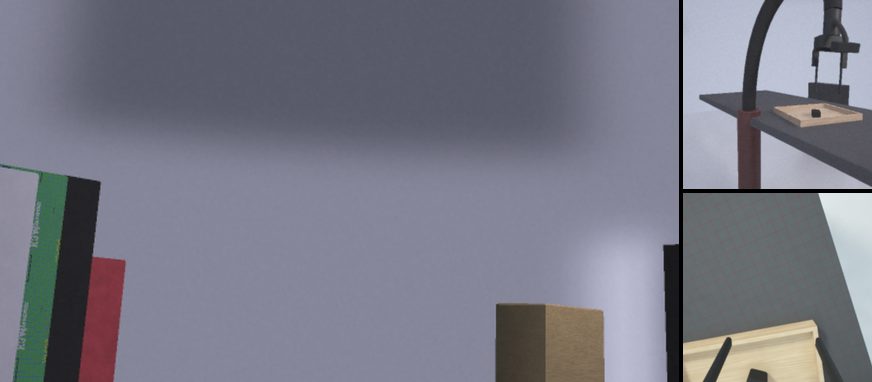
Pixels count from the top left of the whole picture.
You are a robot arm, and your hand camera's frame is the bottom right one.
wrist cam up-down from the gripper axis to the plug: 12.4 centimeters down.
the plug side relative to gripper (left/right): Left.
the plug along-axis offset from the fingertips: 7.6 centimeters.
